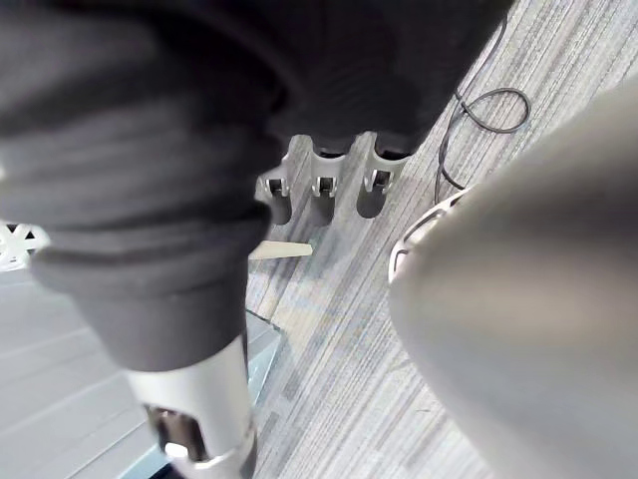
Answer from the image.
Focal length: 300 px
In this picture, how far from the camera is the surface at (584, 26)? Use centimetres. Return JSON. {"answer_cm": 46.9}
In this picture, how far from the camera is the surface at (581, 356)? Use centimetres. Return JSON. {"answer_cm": 8.9}
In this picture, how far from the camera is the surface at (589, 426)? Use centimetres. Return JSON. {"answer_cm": 8.7}
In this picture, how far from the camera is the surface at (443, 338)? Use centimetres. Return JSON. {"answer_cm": 10.1}
